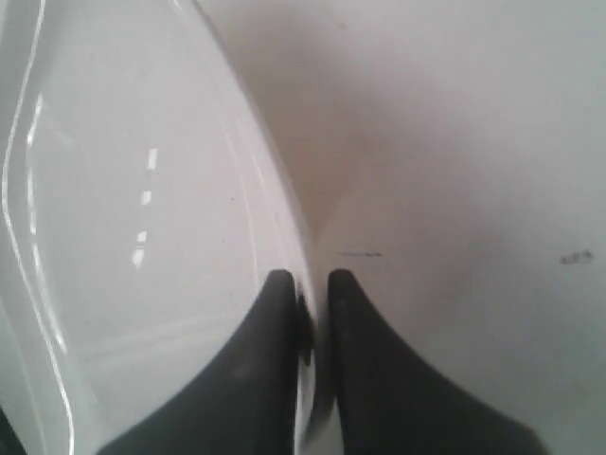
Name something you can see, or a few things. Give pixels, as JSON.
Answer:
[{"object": "plate", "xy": [143, 238]}]

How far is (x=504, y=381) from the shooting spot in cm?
13.4

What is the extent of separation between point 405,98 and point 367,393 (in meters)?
0.104

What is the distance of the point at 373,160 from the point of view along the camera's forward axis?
6.12 inches

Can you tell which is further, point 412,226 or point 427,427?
point 412,226

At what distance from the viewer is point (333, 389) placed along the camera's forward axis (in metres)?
0.077

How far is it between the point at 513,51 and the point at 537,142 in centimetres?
2.7

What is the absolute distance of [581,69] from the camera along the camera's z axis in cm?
12.4

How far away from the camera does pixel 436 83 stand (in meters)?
0.144

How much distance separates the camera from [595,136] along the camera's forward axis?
0.401ft

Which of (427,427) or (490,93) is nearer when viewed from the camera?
(427,427)

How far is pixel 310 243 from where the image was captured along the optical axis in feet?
0.562

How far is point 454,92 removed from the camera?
0.464 ft

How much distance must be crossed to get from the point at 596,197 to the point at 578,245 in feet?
0.044

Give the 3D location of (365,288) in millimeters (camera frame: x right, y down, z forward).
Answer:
(22, 27, 157)

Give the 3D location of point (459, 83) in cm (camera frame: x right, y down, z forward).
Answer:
(4.7, -3.7, 14.1)
